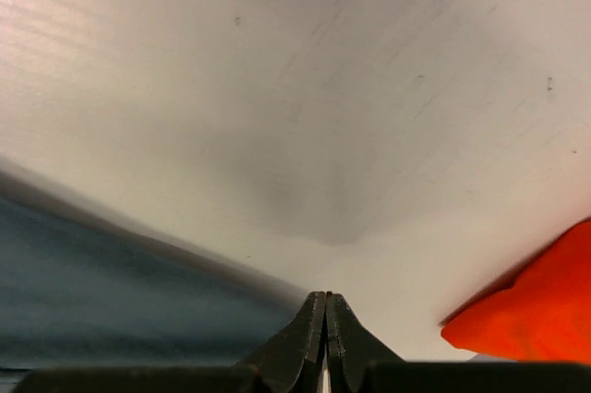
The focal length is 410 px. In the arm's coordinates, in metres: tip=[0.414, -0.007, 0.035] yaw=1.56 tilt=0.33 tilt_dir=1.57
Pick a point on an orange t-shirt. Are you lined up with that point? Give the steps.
Orange t-shirt: at (574, 307)
Spot straight below the gripper: (302, 245)
Gap right in the image: about 0.144 m
Gap up in the image: about -0.068 m
Image right, in the arm's axes = (cos(yaw), sin(yaw)) = (cos(1.56), sin(1.56)) = (0.011, 1.000)
Image up, in the arm's axes = (-sin(yaw), cos(yaw)) = (-1.000, 0.011)
Move = gap right * image right + gap up * image up = 0.144 * (0.011, 1.000) + (-0.068) * (-1.000, 0.011) = (0.070, 0.143) m
Target = tip + move = (0.414, -0.007) + (0.070, 0.143) = (0.484, 0.136) m
Distance to move = sqrt(0.070^2 + 0.143^2) = 0.159 m
Lined up (within 0.02 m)? 0.159 >= 0.02, so no
